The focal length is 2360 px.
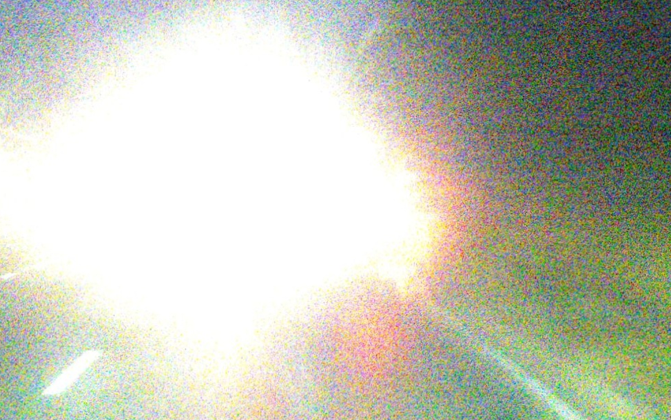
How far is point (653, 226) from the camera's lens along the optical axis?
30.9m

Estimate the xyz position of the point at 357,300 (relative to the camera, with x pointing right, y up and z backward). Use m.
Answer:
(0.28, -1.13, -29.79)

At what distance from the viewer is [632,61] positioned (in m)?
49.2

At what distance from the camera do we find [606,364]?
16.7m

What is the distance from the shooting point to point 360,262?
29.8 m

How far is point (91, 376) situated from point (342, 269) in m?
12.1

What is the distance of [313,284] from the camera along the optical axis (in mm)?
29740

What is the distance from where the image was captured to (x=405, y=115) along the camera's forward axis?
29.6 metres

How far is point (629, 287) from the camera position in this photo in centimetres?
2595

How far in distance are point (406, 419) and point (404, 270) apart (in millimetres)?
14964

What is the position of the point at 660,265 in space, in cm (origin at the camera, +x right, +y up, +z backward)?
(364, -62, -2648)

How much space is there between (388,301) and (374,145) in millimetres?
1947

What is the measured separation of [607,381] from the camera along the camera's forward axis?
16.5 metres

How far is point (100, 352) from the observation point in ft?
63.1

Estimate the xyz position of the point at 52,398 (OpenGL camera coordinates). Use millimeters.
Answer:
(-1864, -1235, -15507)
